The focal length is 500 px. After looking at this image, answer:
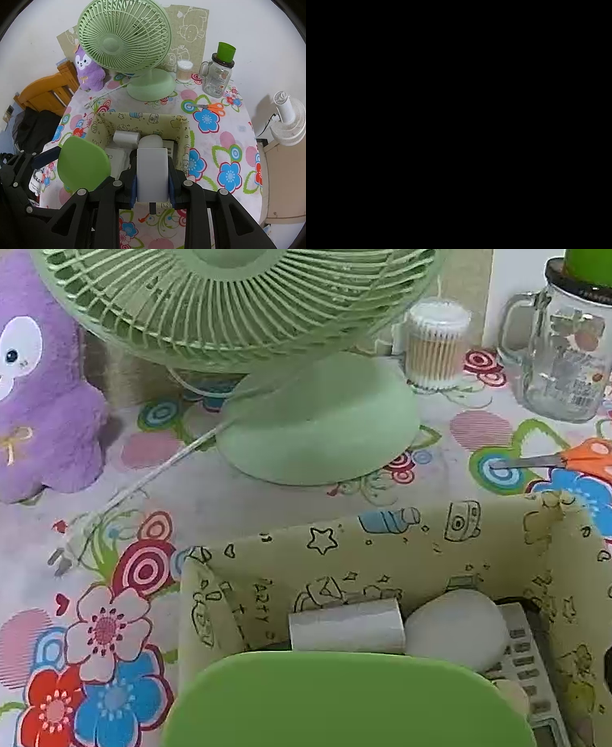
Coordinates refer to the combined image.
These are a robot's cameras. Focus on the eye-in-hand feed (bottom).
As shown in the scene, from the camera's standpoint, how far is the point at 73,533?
0.37 m

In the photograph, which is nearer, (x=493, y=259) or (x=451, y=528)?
(x=451, y=528)

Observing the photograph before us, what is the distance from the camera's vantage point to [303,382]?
384 mm

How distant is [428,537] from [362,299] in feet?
0.41

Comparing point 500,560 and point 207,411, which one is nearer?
point 500,560

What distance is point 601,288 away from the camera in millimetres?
315

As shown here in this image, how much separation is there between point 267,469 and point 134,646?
0.545 feet

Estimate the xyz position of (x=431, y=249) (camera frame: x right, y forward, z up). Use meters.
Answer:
(0.061, 0.234, 0.136)

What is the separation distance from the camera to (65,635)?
31.3 cm

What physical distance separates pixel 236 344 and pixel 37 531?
0.26 metres

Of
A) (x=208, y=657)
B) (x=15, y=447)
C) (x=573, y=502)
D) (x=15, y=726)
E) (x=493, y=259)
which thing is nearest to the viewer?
(x=208, y=657)

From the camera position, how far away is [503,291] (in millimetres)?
466

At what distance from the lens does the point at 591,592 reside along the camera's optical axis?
201 millimetres

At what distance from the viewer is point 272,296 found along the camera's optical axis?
0.756 ft

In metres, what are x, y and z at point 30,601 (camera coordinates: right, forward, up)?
(-0.216, 0.337, -0.068)

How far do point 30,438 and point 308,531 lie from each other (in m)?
0.28

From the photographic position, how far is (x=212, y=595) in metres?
0.23
